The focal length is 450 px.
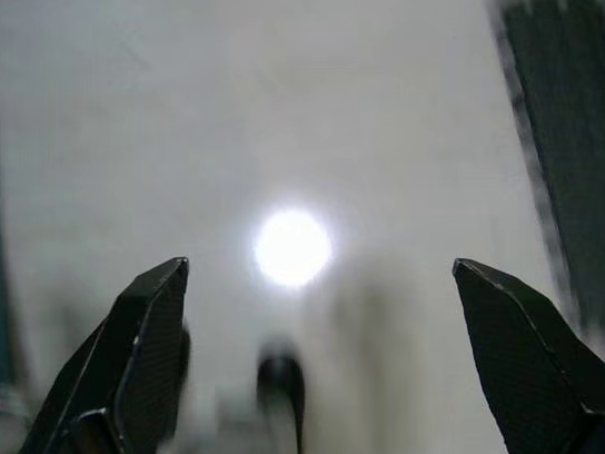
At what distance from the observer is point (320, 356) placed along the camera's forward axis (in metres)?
0.64

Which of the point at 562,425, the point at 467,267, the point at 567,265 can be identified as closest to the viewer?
the point at 562,425

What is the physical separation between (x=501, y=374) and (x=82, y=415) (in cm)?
7.7

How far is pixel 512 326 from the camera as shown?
88mm

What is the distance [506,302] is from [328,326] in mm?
566

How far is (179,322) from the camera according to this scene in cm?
9.8

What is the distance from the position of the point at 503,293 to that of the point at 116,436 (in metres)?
0.07

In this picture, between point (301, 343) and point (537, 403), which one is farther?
point (301, 343)

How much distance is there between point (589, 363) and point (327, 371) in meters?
0.59

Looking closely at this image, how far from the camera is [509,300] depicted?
0.09 metres

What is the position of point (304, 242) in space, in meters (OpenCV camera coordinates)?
(0.002, 0.022, 0.664)

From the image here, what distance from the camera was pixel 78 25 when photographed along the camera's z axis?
2.764ft

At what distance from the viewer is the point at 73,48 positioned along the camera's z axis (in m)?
0.84

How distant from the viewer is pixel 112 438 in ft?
0.23

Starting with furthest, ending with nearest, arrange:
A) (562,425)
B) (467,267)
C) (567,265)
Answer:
(567,265) → (467,267) → (562,425)

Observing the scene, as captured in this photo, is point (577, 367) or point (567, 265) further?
point (567, 265)

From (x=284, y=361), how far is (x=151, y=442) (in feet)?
1.90

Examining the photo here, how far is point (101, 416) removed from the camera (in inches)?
2.63

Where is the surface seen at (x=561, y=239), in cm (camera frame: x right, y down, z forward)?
(34.9, 1.7, 62.0)

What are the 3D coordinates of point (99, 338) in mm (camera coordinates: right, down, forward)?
(-35, 19, 77)

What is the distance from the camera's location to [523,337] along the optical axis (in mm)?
83

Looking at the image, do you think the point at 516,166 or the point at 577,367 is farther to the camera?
the point at 516,166

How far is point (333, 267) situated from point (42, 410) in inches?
23.33
